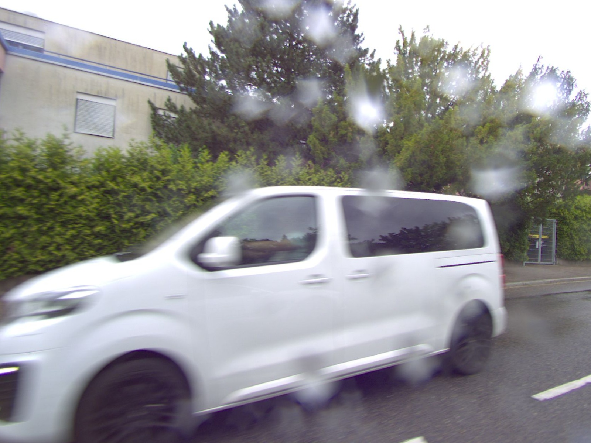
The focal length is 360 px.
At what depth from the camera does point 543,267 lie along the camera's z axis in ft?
45.6

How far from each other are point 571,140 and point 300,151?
864cm

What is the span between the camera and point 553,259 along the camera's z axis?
16573 millimetres

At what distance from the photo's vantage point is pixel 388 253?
10.9 ft

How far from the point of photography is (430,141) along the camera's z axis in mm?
10212

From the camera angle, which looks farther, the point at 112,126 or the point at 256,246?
the point at 112,126

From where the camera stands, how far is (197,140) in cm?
1285

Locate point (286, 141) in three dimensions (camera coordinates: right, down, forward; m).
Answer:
(-0.33, -2.89, 13.68)

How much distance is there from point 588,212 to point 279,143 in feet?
50.5

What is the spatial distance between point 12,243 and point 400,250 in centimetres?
785

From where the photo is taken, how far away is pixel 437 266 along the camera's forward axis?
11.8 ft

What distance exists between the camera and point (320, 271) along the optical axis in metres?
2.99

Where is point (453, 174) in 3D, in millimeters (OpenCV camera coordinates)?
(4980, -1429, 11278)

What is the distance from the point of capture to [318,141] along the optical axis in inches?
482

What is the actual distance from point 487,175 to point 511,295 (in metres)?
10.8

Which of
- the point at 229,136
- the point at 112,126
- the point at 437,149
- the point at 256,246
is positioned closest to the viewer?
the point at 256,246

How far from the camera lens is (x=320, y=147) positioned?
11.9 m

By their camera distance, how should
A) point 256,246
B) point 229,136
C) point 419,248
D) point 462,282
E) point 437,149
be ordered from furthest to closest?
point 229,136 > point 437,149 > point 462,282 > point 419,248 > point 256,246

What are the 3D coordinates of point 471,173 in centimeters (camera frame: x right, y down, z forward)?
(512, -134, 1033)

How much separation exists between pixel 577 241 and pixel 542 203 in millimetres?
5011

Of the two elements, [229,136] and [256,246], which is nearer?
[256,246]

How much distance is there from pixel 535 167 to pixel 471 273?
421 inches
